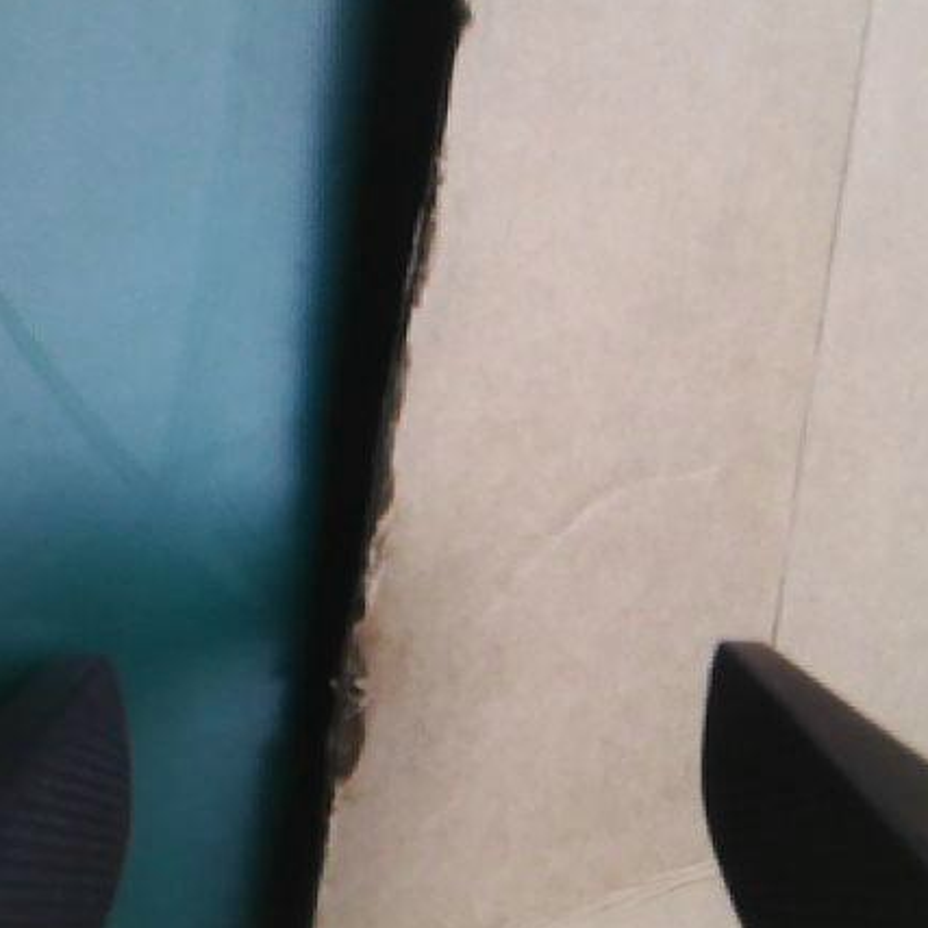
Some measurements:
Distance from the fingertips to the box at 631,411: 82 millimetres.
